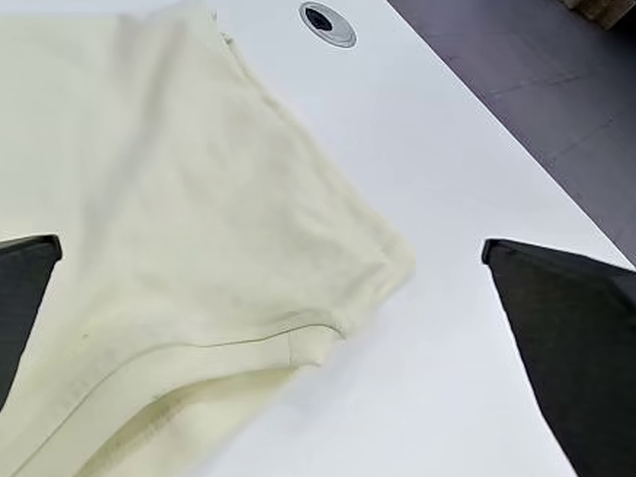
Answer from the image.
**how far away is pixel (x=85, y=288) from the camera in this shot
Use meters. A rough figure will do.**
0.18 meters

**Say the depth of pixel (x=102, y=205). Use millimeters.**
204 millimeters

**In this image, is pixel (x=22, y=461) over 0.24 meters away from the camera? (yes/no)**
no

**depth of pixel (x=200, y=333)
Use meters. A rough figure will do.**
0.19 meters

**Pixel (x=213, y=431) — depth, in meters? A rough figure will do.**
0.17 meters

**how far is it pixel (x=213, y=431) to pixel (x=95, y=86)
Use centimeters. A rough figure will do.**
19 centimeters

